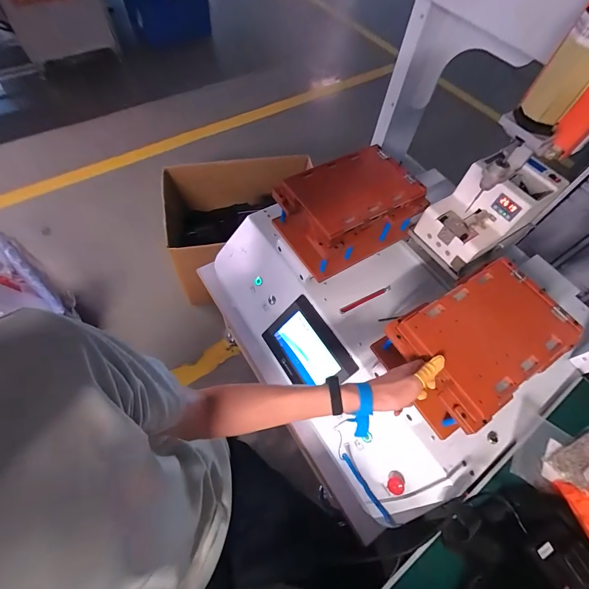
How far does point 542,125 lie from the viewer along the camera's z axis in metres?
0.400

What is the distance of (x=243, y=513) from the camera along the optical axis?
559 millimetres

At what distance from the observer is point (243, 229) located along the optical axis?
2.612 ft

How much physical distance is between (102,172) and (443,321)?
1.810 metres

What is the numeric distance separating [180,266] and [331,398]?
1.132 meters

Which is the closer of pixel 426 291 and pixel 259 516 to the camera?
pixel 259 516

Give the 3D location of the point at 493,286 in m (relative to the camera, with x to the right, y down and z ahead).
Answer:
(0.332, -0.014, 0.534)

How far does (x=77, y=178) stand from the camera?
160.1 centimetres

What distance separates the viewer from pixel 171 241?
4.187 feet

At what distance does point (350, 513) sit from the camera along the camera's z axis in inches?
26.12

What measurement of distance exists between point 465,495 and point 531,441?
15.7 centimetres

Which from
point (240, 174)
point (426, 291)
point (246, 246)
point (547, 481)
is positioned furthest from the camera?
point (240, 174)

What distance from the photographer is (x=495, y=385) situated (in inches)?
17.97

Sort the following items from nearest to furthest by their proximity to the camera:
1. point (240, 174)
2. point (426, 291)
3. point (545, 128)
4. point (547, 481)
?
point (545, 128), point (547, 481), point (426, 291), point (240, 174)

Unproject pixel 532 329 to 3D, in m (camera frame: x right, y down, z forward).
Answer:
(0.368, 0.054, 0.497)

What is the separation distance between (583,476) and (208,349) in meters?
1.140

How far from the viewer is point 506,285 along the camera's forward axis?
53.6 centimetres

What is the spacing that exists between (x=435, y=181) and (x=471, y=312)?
497 millimetres

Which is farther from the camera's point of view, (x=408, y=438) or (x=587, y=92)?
(x=408, y=438)

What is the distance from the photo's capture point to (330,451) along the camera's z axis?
0.615 m

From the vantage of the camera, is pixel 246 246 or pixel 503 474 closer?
pixel 503 474

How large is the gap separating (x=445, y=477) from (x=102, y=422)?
1.804 feet

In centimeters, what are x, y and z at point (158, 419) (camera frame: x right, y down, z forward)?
(-14.4, 13.3, 33.9)
